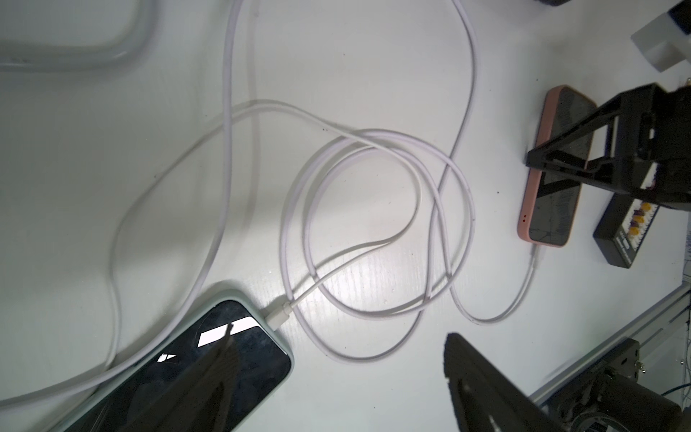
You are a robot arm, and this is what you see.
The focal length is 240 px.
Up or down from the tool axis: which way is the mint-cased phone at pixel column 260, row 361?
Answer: You'd move down.
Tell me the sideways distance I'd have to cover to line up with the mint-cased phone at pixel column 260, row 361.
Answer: It's 5.4 cm left.
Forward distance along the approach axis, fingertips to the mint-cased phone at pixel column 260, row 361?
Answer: 3.7 cm.
